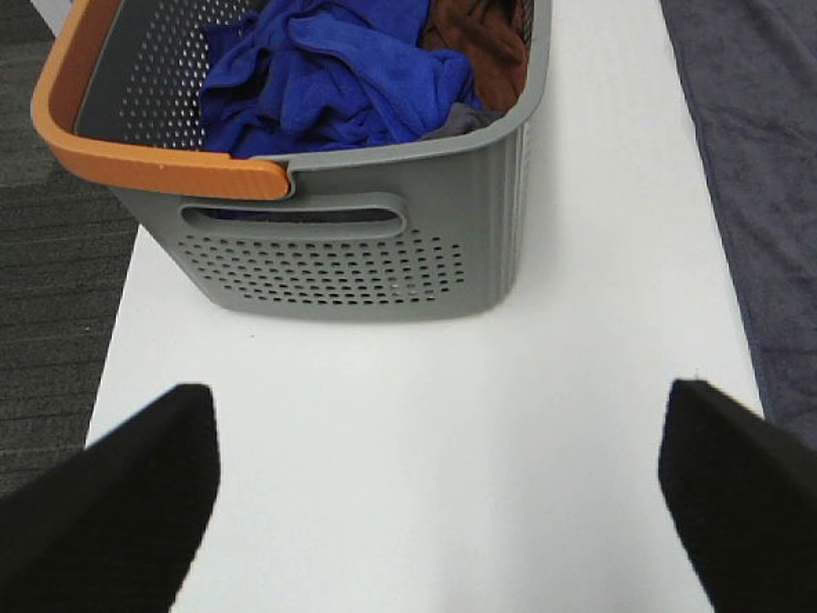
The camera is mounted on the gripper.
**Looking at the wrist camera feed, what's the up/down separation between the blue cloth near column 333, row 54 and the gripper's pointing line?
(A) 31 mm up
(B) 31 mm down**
A

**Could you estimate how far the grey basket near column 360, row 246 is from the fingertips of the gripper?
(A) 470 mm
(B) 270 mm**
B

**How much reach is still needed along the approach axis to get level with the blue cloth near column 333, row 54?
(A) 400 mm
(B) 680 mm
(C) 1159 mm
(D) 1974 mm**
A

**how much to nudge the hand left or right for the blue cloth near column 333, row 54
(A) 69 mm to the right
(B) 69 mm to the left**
B

